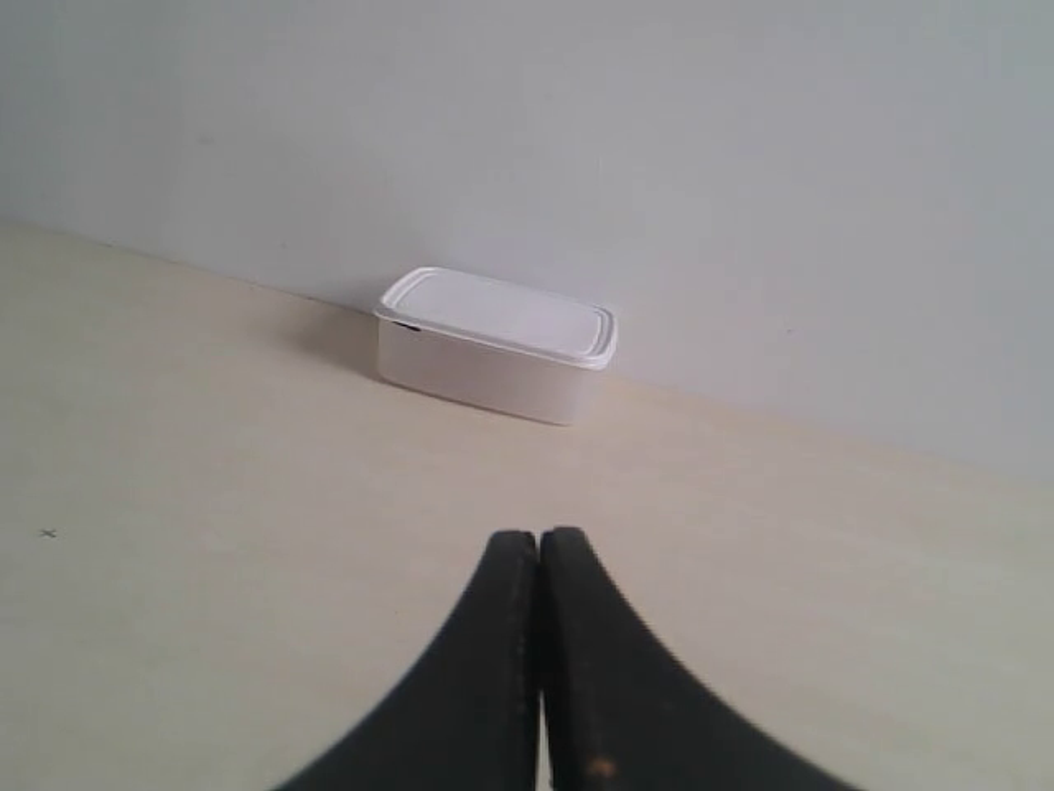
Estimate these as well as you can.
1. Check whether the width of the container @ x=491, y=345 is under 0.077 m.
No
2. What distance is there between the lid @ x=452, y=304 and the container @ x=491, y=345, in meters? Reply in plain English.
Measured point to point, the lid @ x=452, y=304 and the container @ x=491, y=345 are 0.066 m apart.
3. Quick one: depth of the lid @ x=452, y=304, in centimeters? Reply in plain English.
The depth of the lid @ x=452, y=304 is 65.2 cm.
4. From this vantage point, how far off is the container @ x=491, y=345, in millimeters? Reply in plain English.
The camera sees the container @ x=491, y=345 at a depth of 607 mm.
